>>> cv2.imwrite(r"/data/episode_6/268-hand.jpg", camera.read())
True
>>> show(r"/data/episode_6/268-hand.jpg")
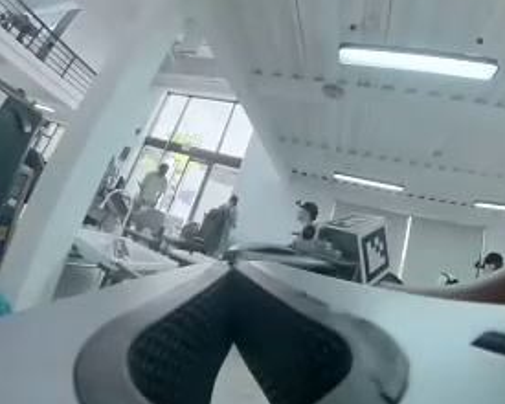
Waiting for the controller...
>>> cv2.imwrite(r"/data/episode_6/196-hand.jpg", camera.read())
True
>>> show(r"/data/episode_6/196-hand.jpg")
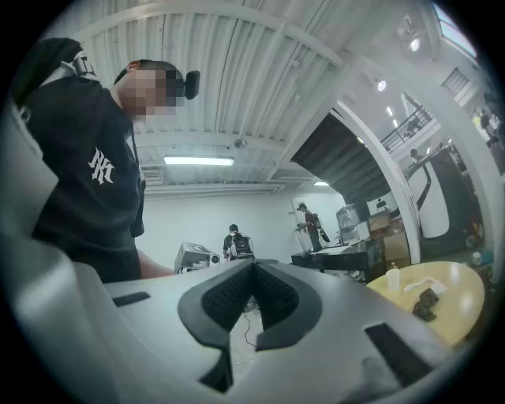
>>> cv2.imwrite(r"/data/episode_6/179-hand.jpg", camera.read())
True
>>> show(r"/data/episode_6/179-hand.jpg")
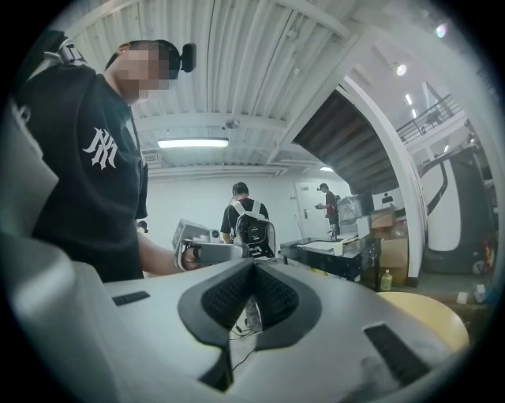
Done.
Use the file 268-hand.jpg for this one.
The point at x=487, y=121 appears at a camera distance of 2.45 m.
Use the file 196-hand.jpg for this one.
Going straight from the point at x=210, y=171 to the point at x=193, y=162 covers 0.88 m.
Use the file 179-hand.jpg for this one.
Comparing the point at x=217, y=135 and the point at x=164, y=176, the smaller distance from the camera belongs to the point at x=217, y=135.
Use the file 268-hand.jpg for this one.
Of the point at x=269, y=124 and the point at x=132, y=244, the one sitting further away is the point at x=269, y=124.
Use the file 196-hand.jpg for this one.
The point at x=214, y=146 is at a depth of 2.07 m.
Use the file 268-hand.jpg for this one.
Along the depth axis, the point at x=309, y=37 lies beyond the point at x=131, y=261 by 0.48 m.
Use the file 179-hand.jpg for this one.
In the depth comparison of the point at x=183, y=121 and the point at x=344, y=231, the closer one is the point at x=183, y=121.
